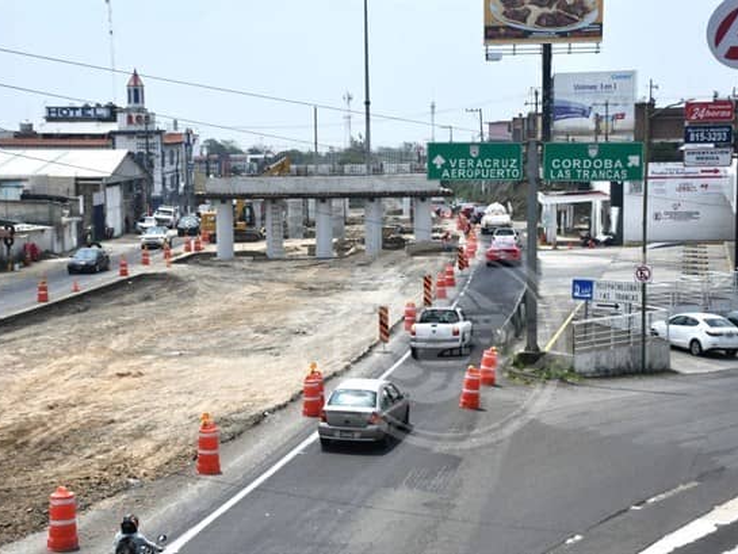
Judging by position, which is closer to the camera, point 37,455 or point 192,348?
point 37,455

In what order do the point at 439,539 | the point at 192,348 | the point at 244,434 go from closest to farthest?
1. the point at 439,539
2. the point at 244,434
3. the point at 192,348

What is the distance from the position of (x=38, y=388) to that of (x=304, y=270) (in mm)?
31663

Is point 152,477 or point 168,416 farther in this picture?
point 168,416

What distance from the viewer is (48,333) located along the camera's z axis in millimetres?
38501

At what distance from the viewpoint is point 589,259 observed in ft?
199

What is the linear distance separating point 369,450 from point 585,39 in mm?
48471

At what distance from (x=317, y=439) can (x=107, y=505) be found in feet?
17.6

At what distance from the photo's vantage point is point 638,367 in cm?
3017

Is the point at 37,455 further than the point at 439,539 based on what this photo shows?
Yes

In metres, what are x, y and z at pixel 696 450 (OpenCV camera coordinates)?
(6.26, 3.31, 20.21)

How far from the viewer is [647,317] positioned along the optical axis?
34.7 metres

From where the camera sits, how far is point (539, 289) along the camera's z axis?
4817 cm

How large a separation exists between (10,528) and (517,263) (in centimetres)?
4202

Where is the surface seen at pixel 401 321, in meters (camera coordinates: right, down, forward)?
(1.21, 1.67, 39.30)

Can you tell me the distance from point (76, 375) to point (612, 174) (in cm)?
1659

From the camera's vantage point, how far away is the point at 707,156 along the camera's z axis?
4002 cm

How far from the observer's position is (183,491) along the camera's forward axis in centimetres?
1735

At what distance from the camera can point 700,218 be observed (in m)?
65.9

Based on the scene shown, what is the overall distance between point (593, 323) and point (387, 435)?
12981 mm

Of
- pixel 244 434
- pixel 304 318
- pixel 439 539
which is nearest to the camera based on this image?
pixel 439 539

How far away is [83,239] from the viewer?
254 feet

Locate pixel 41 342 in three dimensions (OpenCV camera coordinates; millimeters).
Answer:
(-11469, 2275, 36723)
